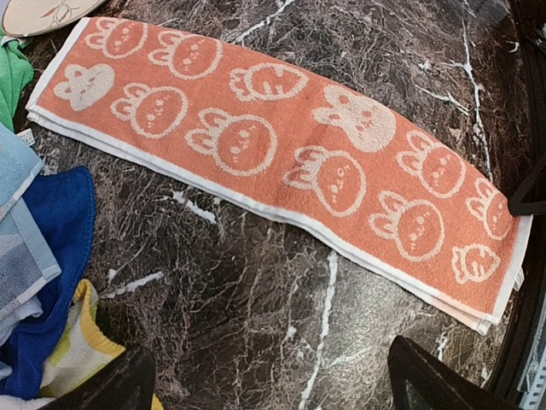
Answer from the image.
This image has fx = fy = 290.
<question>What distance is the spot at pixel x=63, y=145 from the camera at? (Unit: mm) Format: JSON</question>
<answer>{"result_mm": 212}</answer>
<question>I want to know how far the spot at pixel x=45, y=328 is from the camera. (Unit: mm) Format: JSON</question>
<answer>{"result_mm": 157}</answer>
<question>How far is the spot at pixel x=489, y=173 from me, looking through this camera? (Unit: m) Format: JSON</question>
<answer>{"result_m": 0.234}</answer>
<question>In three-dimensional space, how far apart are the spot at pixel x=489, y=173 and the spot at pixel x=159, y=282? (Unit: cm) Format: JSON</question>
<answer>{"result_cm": 31.6}</answer>
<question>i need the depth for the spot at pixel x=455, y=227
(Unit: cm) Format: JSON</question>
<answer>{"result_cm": 21.1}</answer>
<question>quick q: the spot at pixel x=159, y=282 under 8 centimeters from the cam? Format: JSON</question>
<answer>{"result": false}</answer>
